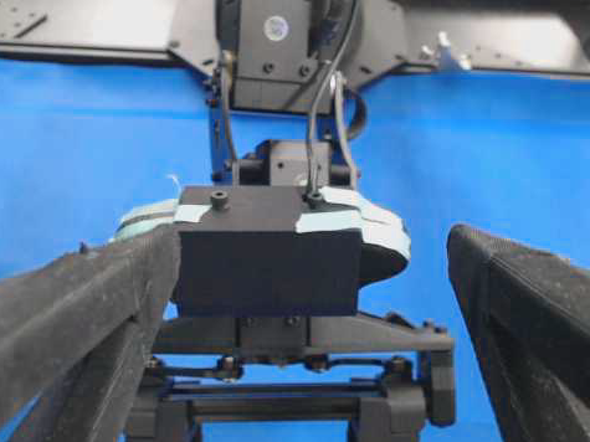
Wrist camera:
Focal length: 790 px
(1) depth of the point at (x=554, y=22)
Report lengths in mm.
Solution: approx. 725 mm
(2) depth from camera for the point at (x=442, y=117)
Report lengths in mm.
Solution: approx. 608 mm
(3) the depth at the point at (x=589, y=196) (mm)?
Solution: approx. 559 mm
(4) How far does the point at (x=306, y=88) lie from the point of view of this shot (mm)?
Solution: approx. 317 mm
